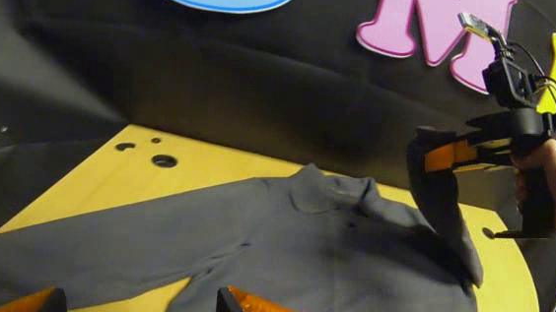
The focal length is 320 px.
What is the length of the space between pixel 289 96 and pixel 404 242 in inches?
15.05

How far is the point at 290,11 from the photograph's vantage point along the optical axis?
494 mm

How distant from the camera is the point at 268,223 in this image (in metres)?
0.514

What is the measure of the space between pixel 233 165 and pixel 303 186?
156 millimetres

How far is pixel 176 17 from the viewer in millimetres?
500

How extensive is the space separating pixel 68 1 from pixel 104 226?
510 millimetres

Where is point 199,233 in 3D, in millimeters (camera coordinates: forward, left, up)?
(436, 108, -129)

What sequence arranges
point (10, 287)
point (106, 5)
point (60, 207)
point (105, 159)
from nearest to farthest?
point (10, 287)
point (60, 207)
point (106, 5)
point (105, 159)

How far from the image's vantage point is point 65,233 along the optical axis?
1.107 feet

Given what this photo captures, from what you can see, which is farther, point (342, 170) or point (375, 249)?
point (342, 170)

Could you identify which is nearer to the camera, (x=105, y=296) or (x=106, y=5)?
(x=105, y=296)

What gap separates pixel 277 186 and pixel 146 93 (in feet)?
1.159

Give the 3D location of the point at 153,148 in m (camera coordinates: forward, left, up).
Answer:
(0.652, 0.272, 0.020)

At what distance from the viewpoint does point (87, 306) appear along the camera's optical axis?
0.257m

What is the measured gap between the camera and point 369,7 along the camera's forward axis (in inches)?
19.04

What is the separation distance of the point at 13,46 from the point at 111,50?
239mm

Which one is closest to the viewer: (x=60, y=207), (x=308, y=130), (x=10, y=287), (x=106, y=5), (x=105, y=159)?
(x=10, y=287)

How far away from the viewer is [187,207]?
486mm

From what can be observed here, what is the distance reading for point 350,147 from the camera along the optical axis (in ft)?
2.226

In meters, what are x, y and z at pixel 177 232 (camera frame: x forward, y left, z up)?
(0.424, 0.138, -0.126)

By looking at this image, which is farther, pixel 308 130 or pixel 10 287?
pixel 308 130

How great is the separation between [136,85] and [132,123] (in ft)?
0.426

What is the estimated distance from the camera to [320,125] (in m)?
0.650
